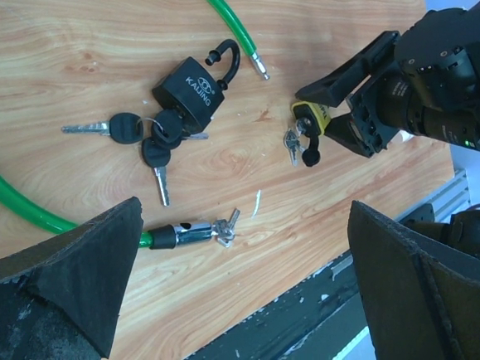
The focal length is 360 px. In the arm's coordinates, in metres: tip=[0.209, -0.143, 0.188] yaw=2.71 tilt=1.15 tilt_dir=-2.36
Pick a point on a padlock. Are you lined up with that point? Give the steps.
Padlock: pixel (187, 92)
Going straight down, the gripper lands at: (104, 206)
Offset right in the picture ≈ 0.057 m
Offset up in the picture ≈ 0.102 m
Picture right, in the arm's axes = (cos(yaw), sin(yaw)) = (cos(2.71), sin(2.71)) = (-0.908, 0.418)
Picture up, in the arm's axes = (-sin(yaw), cos(yaw)) = (-0.418, -0.908)
Move = offset right × picture right + offset up × picture up = 0.057 × (-0.908, 0.418) + 0.102 × (-0.418, -0.908) = (-0.094, -0.069) m
New position = tip + move = (0.209, -0.143) + (-0.094, -0.069) = (0.115, -0.212) m
Length of the move = √((-0.094)² + (-0.069)²) = 0.117 m
Lined up (within 0.02 m)? 0.117 ≥ 0.02, so no
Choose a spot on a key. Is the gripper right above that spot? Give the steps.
Key: pixel (122, 127)
Going straight down, the gripper lands at: (104, 206)
Offset right in the picture ≈ 0.009 m
Offset up in the picture ≈ 0.067 m
Picture right, in the arm's axes = (cos(yaw), sin(yaw)) = (cos(2.71), sin(2.71)) = (-0.908, 0.418)
Picture up, in the arm's axes = (-sin(yaw), cos(yaw)) = (-0.418, -0.908)
Move = offset right × picture right + offset up × picture up = 0.009 × (-0.908, 0.418) + 0.067 × (-0.418, -0.908) = (-0.036, -0.057) m
New position = tip + move = (0.209, -0.143) + (-0.036, -0.057) = (0.173, -0.200) m
Length of the move = √((-0.036)² + (-0.057)²) = 0.067 m
Lined up (within 0.02 m)? 0.067 ≥ 0.02, so no
